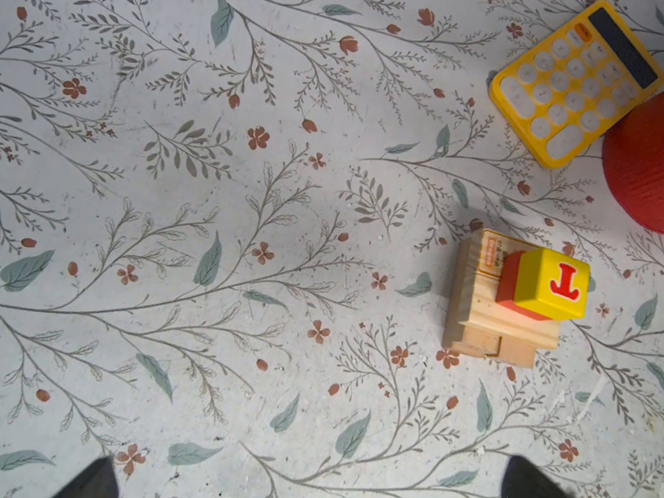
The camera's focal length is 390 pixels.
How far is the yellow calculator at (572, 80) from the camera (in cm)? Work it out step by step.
Physical size: about 8.5 cm
Edges: (543, 41), (608, 128)
Size in pixels = sqrt((608 - 543)^2 + (128 - 41)^2) = 109 px
Depth = focal length * physical size / size in pixels = 390 * 8.5 / 109 = 30.4 cm
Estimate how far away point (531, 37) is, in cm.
33.8
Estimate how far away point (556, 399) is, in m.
0.280
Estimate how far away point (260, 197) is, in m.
0.274
